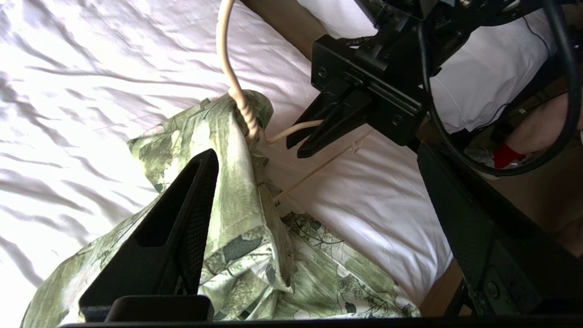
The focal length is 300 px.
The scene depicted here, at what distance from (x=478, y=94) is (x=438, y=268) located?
2.118ft

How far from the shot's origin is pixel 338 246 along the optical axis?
437 millimetres

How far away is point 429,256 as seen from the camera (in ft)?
1.577

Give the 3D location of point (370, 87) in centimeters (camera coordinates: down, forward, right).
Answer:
(-6.7, 24.7, 6.6)

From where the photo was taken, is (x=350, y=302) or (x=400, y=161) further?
(x=400, y=161)

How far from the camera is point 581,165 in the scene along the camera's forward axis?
4.677 ft

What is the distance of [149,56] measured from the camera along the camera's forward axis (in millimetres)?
521

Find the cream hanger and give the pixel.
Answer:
(223,48)

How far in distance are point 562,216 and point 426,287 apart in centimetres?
129.5

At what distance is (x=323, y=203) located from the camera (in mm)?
467

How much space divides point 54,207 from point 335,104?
387mm

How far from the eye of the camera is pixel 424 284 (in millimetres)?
471

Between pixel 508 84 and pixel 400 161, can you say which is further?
pixel 508 84

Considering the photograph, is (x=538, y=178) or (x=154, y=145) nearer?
(x=154, y=145)

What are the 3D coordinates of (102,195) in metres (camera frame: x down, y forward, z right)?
(0.039, 0.408, -0.260)

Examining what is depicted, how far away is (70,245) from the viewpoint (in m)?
0.369

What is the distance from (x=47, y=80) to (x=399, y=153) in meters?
0.599

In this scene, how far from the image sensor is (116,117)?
458mm
